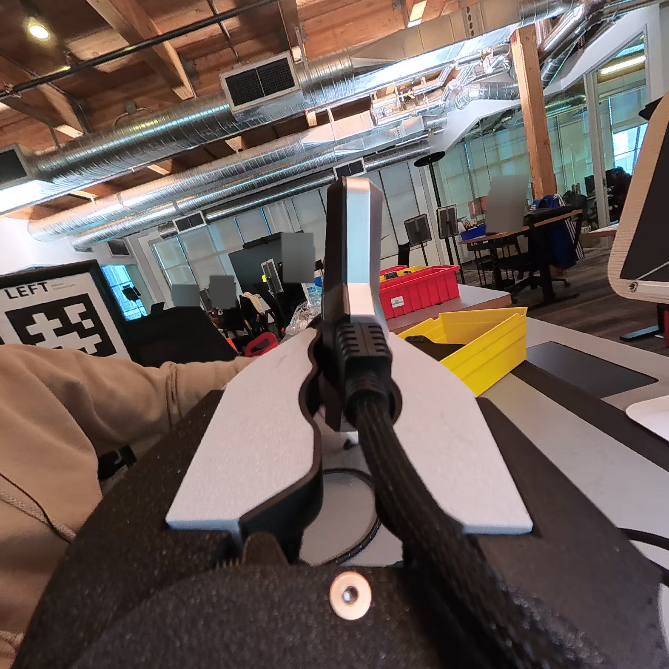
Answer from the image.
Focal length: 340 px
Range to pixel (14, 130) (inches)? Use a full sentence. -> The z-distance from the camera to pixel (14, 130) is 156.6 in.
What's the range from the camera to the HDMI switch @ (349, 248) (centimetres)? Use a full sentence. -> The camera sees the HDMI switch @ (349, 248) at a depth of 11.4 cm.
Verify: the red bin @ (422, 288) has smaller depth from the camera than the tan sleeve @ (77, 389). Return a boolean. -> False
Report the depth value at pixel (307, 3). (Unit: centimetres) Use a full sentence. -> The depth of pixel (307, 3) is 363.8 cm.
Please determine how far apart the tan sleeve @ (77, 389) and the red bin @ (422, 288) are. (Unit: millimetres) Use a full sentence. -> The distance of the tan sleeve @ (77, 389) from the red bin @ (422, 288) is about 933 mm.
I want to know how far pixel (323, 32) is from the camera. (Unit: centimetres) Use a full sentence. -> The camera is separated from pixel (323, 32) by 392.4 cm.
